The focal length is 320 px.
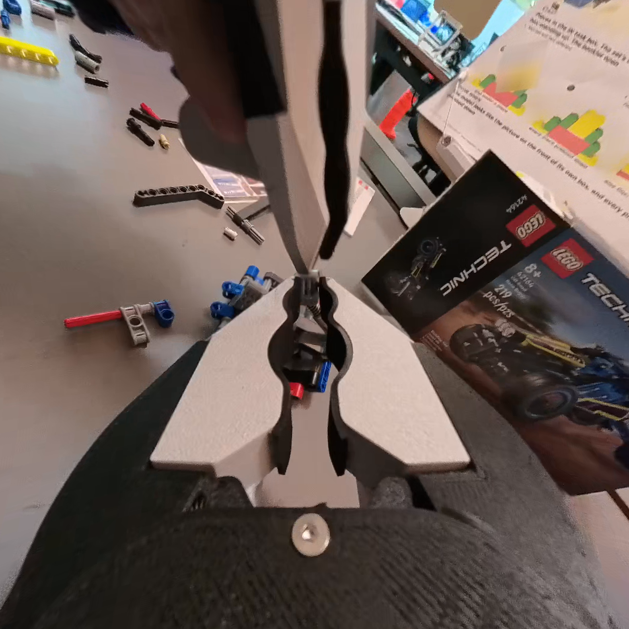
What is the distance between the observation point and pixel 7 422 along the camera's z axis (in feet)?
0.408

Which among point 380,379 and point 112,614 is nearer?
point 112,614

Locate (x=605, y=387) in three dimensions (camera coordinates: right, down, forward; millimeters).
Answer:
(202, 50, 229)

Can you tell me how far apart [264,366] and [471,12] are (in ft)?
6.954

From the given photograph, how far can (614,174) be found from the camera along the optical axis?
292 millimetres

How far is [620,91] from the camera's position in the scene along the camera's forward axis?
29.8 centimetres

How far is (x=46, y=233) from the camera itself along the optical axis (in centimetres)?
17.3

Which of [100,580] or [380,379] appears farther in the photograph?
[380,379]

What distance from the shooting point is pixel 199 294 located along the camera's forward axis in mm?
203

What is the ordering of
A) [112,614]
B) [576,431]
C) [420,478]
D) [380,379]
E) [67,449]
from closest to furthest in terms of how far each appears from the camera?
[112,614]
[420,478]
[380,379]
[67,449]
[576,431]

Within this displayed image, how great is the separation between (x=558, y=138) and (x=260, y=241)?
0.305m

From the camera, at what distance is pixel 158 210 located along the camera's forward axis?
0.223 m

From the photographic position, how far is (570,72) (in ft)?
1.041

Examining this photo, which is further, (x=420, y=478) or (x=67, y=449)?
(x=67, y=449)

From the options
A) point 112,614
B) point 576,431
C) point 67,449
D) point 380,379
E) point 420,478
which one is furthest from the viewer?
point 576,431

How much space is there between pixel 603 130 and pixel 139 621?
0.440 meters

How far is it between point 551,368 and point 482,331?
5.2cm

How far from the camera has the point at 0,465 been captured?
0.385 feet

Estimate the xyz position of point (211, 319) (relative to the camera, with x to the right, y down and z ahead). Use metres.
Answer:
(-0.064, 0.003, 0.198)

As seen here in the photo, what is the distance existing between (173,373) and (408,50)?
2.272 meters

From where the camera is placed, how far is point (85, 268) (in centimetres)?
17.3

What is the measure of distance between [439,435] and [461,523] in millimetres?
19

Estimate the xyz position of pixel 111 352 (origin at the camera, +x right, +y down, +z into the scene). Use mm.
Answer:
(-100, 18, 158)
